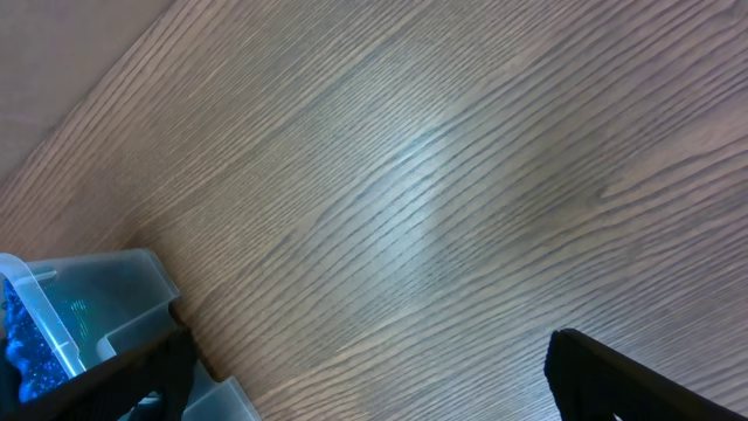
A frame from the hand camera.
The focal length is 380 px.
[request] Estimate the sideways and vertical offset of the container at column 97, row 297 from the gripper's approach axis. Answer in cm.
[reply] left by 24, then down by 14
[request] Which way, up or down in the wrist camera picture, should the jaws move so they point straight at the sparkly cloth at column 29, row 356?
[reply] down
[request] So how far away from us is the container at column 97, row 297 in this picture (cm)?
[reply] 33
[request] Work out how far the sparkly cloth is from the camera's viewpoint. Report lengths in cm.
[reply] 30
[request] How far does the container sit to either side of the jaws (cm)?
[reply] left by 24
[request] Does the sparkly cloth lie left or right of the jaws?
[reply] left
